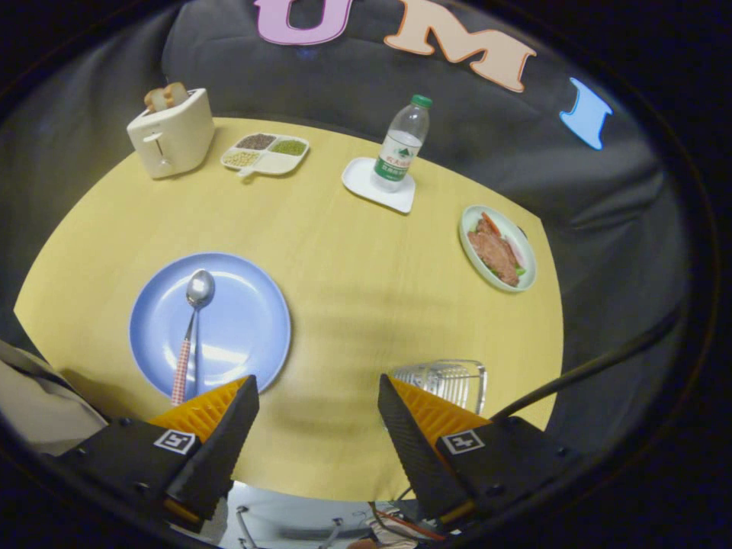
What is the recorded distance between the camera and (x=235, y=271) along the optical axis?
0.28 meters

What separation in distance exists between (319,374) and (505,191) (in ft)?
2.33

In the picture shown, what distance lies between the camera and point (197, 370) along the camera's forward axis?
22.0cm

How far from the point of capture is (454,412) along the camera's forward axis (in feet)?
0.32

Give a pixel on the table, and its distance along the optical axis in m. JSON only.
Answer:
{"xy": [351, 290], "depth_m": 0.331}

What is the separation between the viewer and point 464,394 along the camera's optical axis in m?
0.29

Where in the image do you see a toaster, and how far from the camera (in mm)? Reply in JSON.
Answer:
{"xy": [171, 131], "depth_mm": 254}

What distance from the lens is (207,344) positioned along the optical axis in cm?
24.0

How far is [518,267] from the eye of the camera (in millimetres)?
411

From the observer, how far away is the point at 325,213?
386mm

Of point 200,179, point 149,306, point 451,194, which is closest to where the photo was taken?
point 149,306

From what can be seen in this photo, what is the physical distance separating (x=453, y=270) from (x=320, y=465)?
1.227 ft

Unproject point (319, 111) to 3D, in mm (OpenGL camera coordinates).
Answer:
(-104, 516, -539)

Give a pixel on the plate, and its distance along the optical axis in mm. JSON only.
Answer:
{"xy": [245, 320], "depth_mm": 266}

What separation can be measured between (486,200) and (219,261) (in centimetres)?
57.2

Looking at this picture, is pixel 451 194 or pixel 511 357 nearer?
pixel 511 357

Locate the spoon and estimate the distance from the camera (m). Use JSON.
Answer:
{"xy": [200, 289], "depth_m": 0.259}

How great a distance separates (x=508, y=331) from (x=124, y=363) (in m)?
0.59

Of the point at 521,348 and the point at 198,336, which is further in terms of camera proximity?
the point at 521,348

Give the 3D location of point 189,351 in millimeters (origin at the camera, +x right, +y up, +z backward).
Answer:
(-202, -102, -224)

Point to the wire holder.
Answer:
[449, 381]

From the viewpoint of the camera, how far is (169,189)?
0.34m
